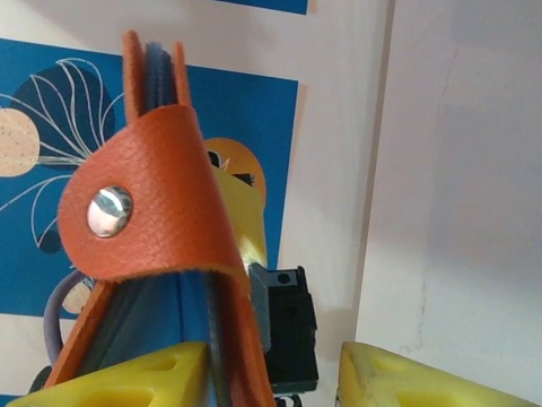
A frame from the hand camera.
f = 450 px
### The shiny metal snap button at (110, 211) — depth?
(A) 2in
(B) 5in
(C) 3in
(D) 8in
C

### Checking: how far is the card holder at (164, 215) from my camera right now?
(A) 7in
(B) 1in
(C) 3in
C

### How much larger is the depth of the surface at (271, 311) than that of the surface at (210, 292)?
(A) 6in
(B) 9in
(C) 4in
(D) 13in
C

### What depth does the camera see the surface at (106, 94) at?
(A) 27in
(B) 93in
(C) 50in
(D) 14in
A

### Under 8in from the camera, the surface at (141, 127)?
(A) No
(B) Yes
B

